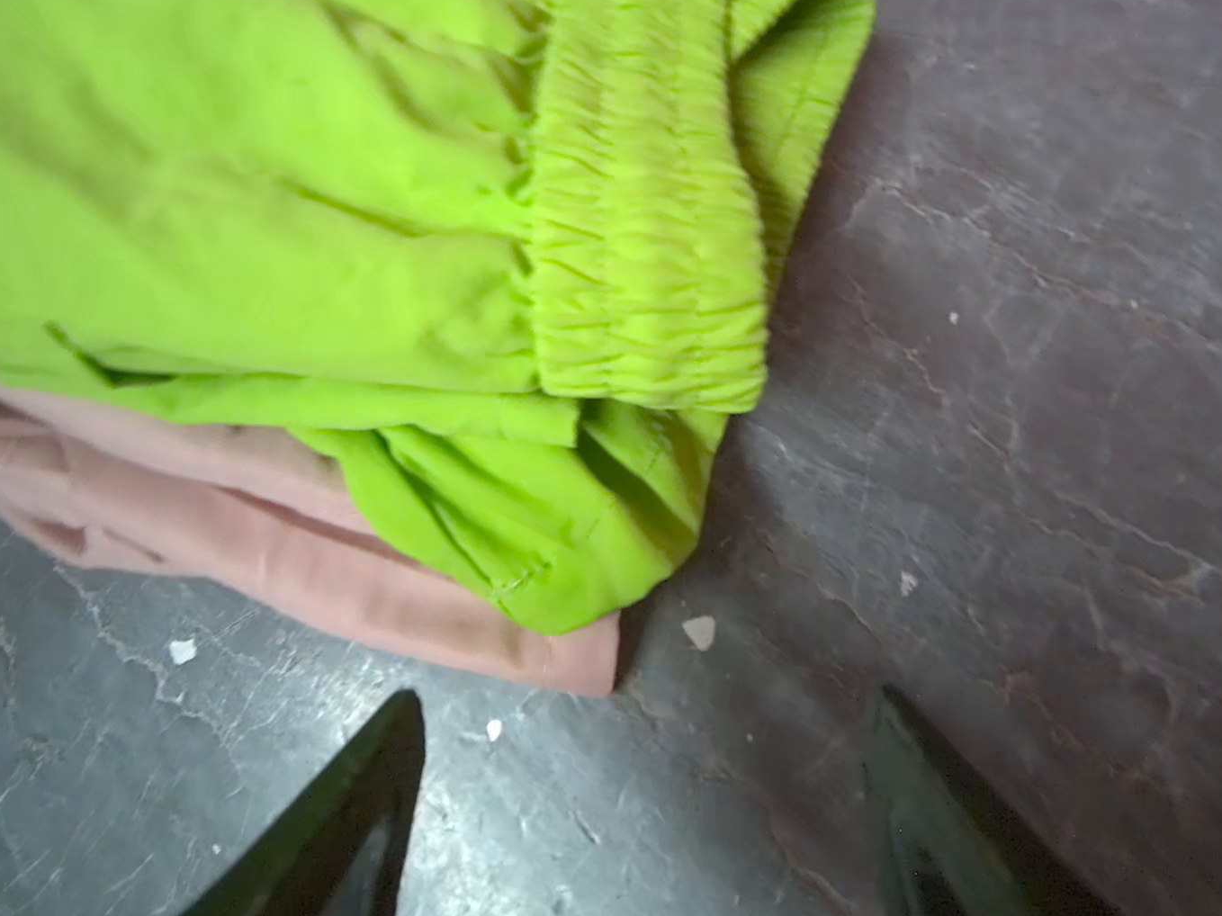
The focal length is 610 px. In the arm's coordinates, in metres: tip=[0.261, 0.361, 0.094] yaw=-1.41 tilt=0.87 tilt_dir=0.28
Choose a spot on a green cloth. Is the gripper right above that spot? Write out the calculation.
Green cloth: pixel (340, 148)
Where the gripper would land: (665, 696)
Gap right in the image: about -0.064 m
Gap up in the image: about 0.110 m
Image right, in the arm's axes = (cos(yaw), sin(yaw)) = (cos(-1.41), sin(-1.41)) = (0.160, -0.987)
Image up, in the arm's axes = (-sin(yaw), cos(yaw)) = (0.987, 0.160)
Move = gap right * image right + gap up * image up = -0.064 * (0.160, -0.987) + 0.110 * (0.987, 0.160) = (0.098, 0.081) m
New position = tip + move = (0.261, 0.361) + (0.098, 0.081) = (0.359, 0.442) m
Distance to move = sqrt(0.098^2 + 0.081^2) = 0.127 m
Lined up (within 0.02 m)? 0.127 >= 0.02, so no
